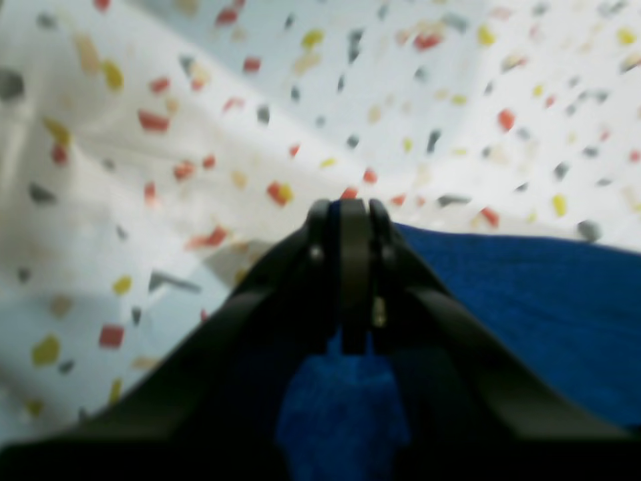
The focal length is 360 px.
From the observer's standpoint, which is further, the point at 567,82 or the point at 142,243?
the point at 567,82

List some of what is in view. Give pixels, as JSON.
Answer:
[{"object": "t-shirt", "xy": [579, 321]}]

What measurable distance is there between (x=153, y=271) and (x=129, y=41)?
0.111 meters

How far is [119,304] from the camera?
0.174 meters

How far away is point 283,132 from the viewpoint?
0.626 feet

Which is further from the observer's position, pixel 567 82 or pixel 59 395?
pixel 567 82

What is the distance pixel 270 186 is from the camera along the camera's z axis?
0.188 m

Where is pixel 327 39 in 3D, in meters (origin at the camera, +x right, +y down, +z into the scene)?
(0.004, -0.109, 0.198)

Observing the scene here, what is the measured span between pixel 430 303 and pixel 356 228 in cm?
3.3

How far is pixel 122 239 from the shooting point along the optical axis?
176mm

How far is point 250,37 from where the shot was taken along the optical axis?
0.632 feet

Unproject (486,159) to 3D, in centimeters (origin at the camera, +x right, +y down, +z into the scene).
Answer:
(9.6, -4.6, 20.3)

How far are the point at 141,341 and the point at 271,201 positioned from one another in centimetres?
9.0

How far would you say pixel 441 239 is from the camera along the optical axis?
0.189 m

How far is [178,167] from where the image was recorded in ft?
0.598

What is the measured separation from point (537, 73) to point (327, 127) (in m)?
0.135

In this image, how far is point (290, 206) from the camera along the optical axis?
0.617 feet
